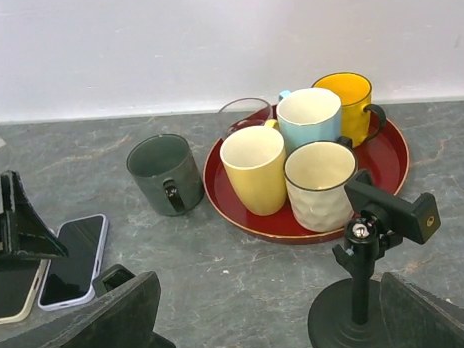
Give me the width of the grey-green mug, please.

81 millimetres or so.

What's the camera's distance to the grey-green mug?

Maybe 518 millimetres.

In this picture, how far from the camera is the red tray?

586 millimetres, roughly.

